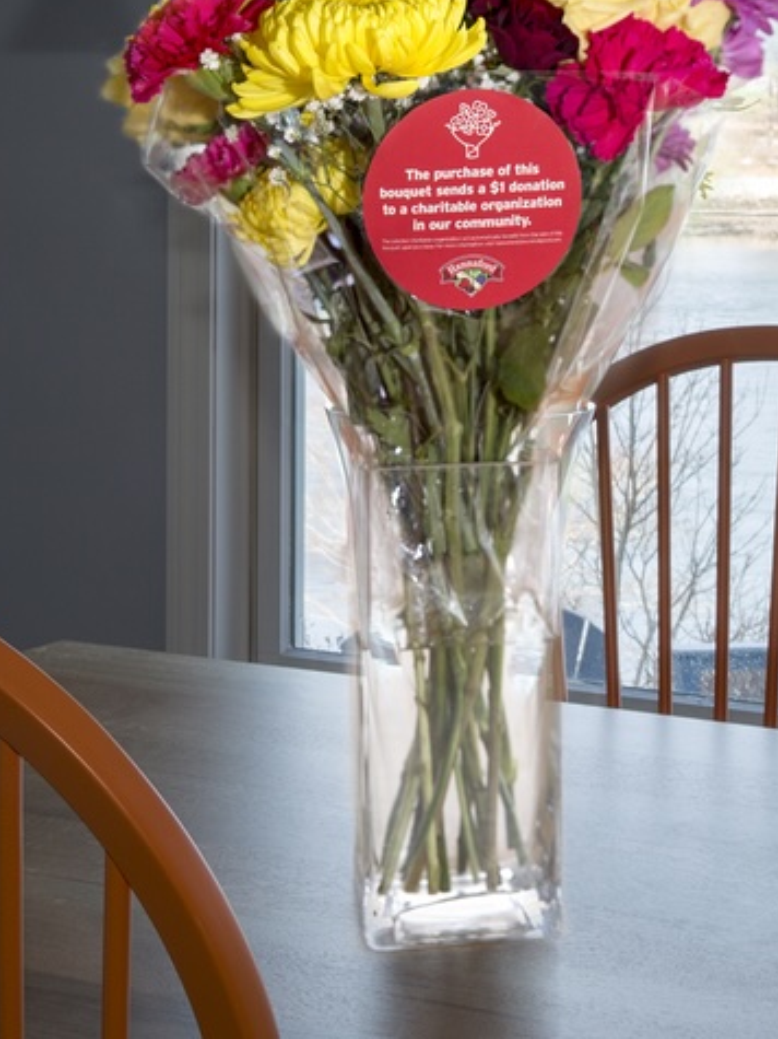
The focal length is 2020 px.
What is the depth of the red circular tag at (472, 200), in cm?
107.0
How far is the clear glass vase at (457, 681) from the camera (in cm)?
112.5
